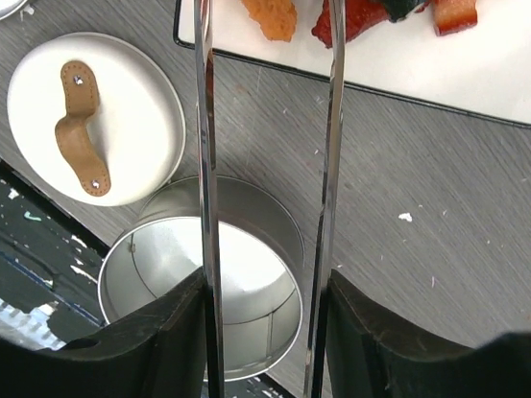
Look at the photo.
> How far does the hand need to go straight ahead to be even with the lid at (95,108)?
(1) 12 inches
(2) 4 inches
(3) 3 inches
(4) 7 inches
2
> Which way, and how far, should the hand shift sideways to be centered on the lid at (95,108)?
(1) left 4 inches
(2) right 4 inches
1
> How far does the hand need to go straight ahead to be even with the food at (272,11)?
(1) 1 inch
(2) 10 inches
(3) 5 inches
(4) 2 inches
3
